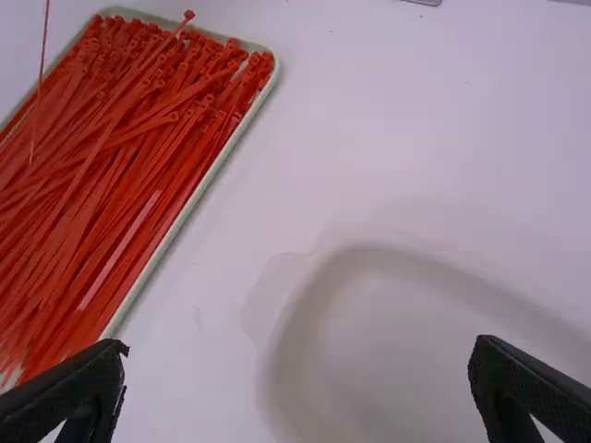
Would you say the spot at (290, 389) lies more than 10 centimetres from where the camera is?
Yes
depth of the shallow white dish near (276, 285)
23.2 centimetres
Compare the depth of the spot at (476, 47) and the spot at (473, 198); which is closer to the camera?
The spot at (473, 198)
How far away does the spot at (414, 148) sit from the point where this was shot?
29.1 centimetres
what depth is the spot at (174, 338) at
27.4 centimetres
